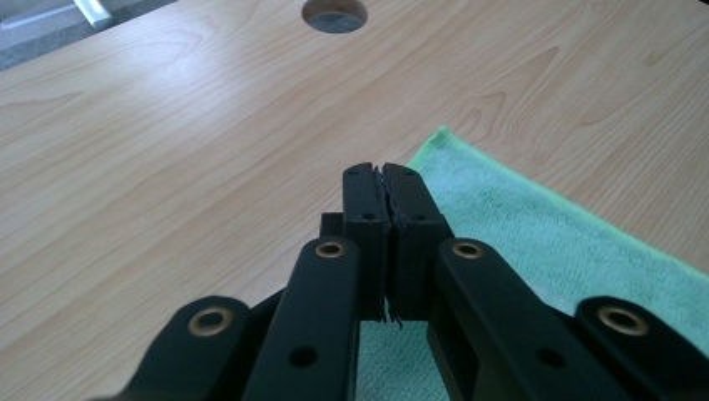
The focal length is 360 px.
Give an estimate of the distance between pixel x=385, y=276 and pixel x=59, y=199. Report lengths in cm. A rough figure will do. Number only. 18
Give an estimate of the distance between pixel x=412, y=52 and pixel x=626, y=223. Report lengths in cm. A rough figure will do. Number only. 17
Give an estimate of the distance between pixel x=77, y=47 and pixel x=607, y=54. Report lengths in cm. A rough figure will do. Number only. 37
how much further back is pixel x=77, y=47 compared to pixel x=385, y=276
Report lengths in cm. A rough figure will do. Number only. 14
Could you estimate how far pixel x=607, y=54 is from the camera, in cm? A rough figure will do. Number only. 26
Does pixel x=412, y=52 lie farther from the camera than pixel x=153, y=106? yes
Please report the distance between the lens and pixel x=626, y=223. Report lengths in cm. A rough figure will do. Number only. 19
